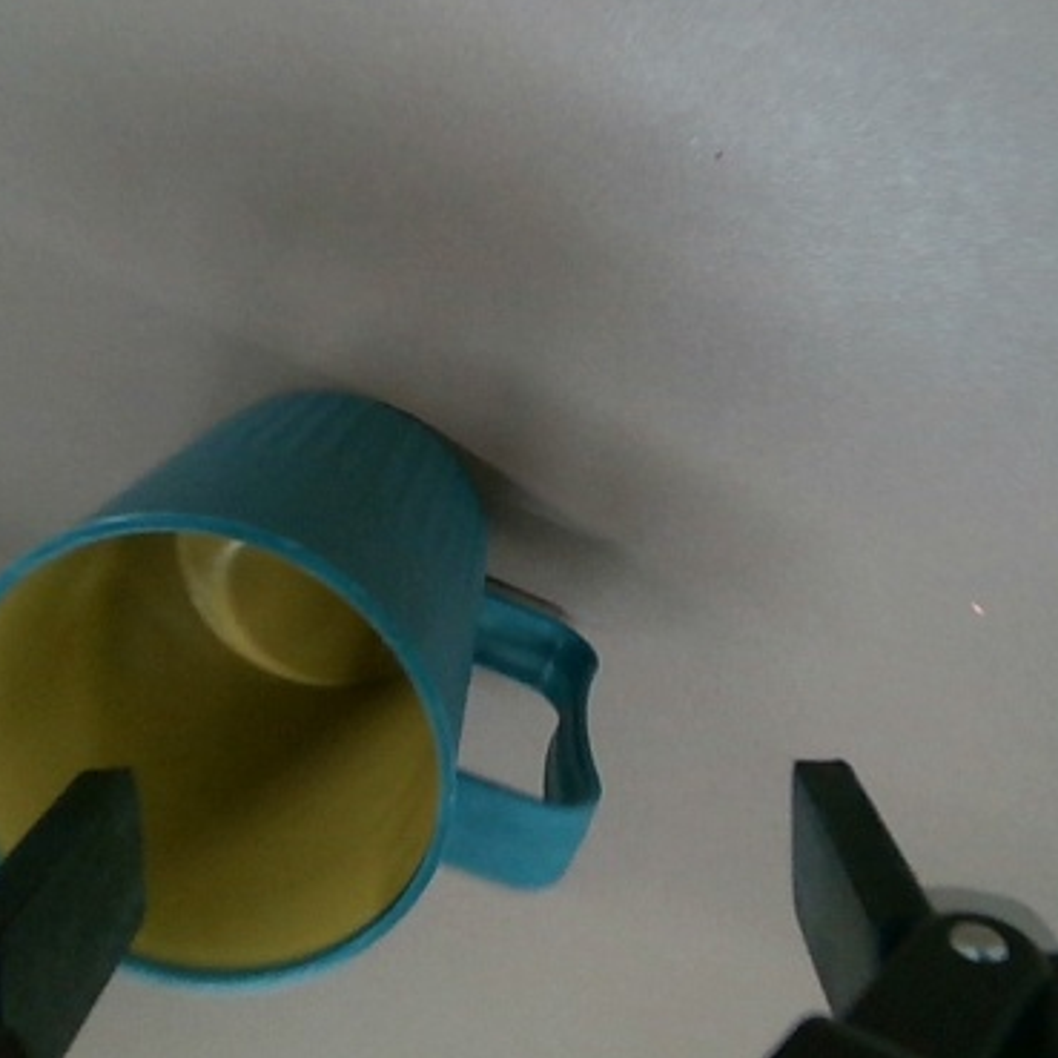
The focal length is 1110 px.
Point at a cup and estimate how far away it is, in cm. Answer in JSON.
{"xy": [262, 632], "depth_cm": 25.9}
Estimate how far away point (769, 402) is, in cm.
24.7
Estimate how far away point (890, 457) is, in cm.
24.8
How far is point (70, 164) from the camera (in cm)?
24.5
